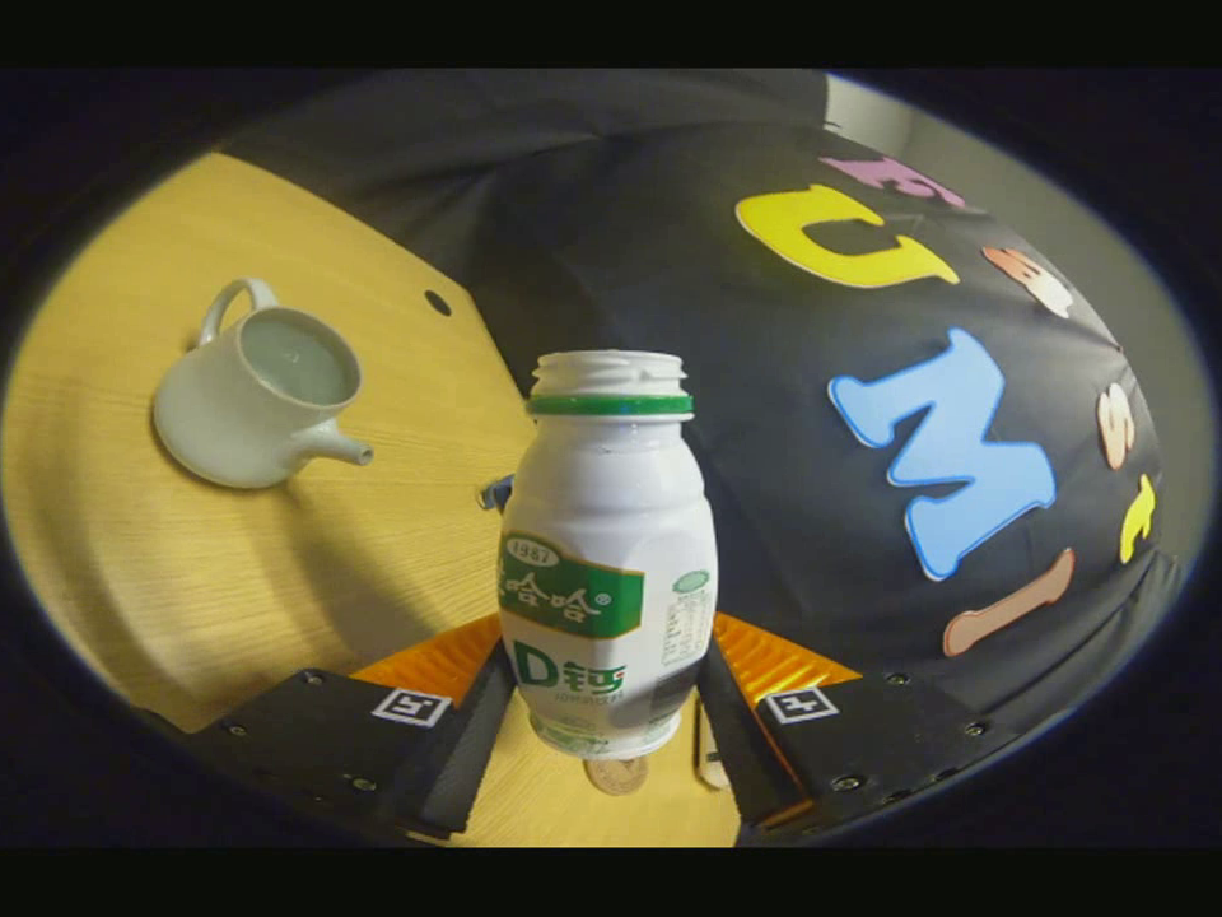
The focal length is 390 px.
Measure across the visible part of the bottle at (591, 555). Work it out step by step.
Physical size: about 5.4 cm
Opposite edges: (499, 555), (716, 555)
Size in pixels = 716 - 499 = 217 px
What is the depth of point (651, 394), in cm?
8.3
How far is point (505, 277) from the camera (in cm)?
50.2
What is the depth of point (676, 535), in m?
0.084
